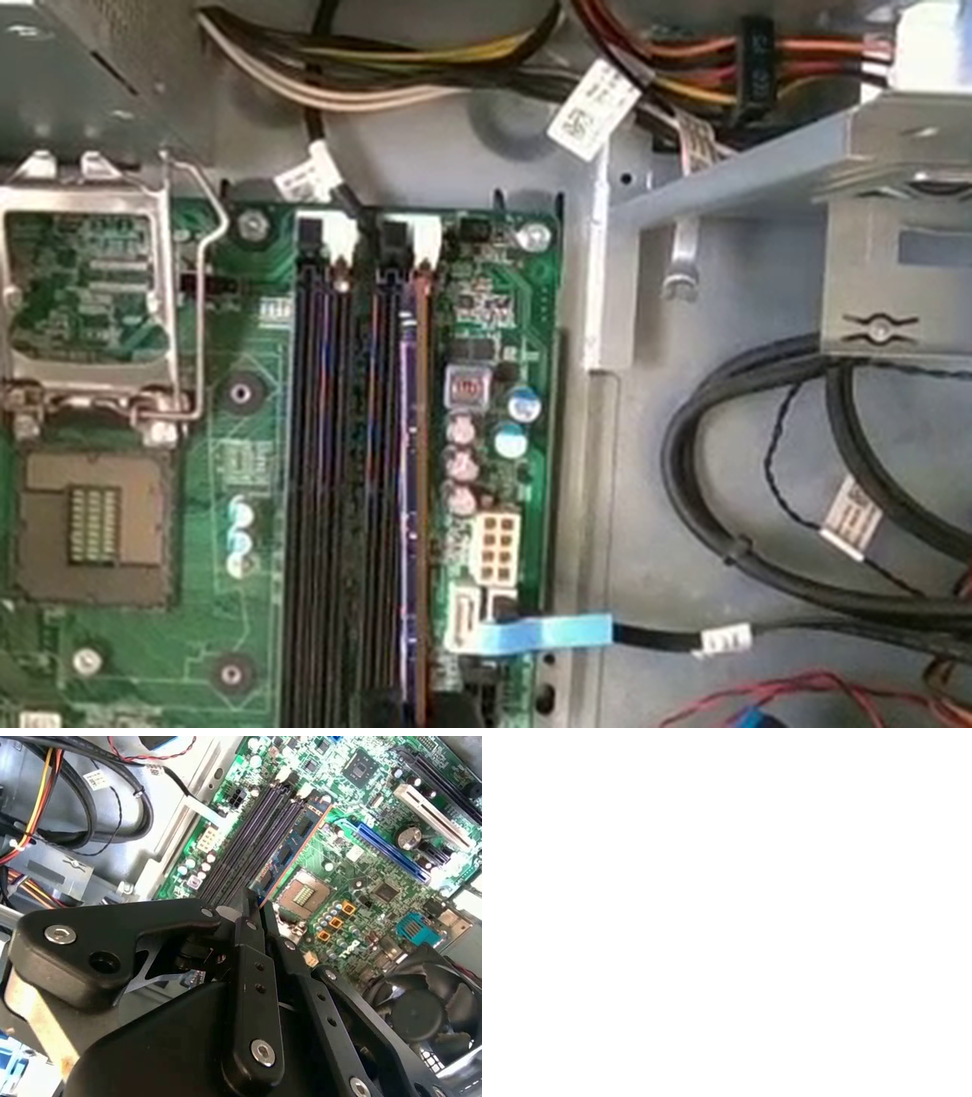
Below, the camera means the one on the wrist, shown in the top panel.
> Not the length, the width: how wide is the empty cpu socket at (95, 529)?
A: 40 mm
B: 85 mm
A: 40 mm
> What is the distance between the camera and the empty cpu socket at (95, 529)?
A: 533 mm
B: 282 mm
B: 282 mm
